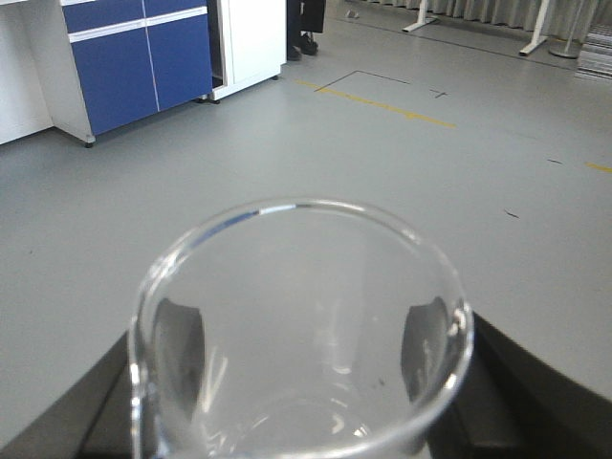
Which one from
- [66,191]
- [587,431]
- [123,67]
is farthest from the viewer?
[123,67]

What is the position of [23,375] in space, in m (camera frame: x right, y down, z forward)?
(-0.751, 0.430, 1.269)

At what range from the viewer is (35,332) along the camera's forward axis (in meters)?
1.386

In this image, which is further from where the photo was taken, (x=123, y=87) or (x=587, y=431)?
(x=123, y=87)

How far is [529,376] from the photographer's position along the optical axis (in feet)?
0.296

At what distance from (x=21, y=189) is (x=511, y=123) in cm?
255.0

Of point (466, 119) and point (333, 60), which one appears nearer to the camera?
point (466, 119)

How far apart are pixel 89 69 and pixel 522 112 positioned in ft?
7.968

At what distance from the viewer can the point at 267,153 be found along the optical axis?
2.361 m

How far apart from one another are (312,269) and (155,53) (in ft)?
8.208

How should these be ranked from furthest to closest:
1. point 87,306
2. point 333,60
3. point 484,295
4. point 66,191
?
1. point 333,60
2. point 66,191
3. point 484,295
4. point 87,306

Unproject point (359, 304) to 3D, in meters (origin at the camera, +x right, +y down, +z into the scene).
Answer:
(0.014, 0.025, 0.128)

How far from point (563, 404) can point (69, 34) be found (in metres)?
2.313

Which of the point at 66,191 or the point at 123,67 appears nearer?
the point at 66,191

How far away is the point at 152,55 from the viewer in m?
2.361

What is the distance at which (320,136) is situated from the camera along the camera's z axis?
8.355 ft

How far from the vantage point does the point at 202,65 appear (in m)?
2.646

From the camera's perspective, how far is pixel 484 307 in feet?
5.075

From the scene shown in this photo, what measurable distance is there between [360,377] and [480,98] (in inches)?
127.22

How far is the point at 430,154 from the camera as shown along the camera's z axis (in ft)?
7.939

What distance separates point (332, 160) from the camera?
2.332 meters

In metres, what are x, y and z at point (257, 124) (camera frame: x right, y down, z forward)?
(-0.266, -0.498, 2.629)

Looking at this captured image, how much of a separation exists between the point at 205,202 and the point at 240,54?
4.147 ft
